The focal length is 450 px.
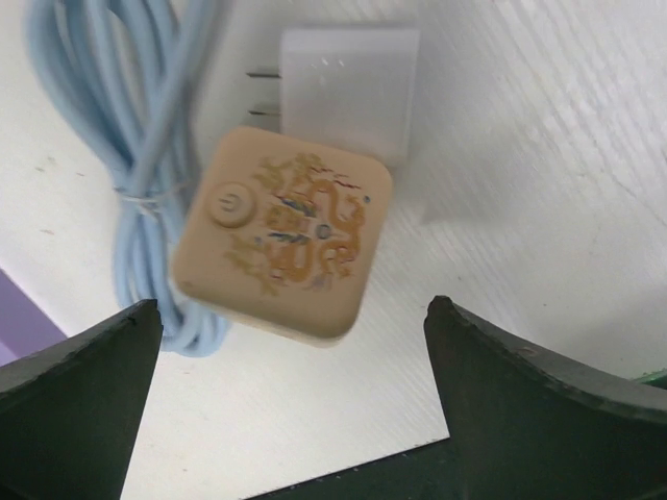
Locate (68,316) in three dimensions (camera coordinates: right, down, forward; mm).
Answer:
(-158, 39, 257)

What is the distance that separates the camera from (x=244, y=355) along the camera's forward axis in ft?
0.811

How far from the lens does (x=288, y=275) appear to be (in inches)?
5.31

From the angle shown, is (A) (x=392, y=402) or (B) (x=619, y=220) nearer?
(B) (x=619, y=220)

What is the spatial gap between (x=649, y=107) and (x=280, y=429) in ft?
0.770

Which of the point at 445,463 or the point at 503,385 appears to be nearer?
the point at 503,385

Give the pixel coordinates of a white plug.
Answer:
(349, 89)

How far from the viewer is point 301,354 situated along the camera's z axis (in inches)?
9.42

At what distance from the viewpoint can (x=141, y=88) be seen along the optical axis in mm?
173

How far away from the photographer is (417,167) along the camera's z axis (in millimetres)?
183

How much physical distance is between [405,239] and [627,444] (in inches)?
5.49

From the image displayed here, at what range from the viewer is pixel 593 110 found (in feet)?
0.542

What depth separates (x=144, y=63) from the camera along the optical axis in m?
0.166

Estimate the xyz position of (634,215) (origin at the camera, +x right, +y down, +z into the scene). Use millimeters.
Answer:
(113, -13, 180)

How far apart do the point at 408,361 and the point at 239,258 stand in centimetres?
12.7

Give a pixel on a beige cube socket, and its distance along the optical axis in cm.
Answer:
[281, 229], 13.8 cm

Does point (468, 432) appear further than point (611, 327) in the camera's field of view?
No

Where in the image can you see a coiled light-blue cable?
[134, 135]

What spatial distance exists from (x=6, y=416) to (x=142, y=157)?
13.0cm

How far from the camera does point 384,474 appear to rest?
0.879 feet
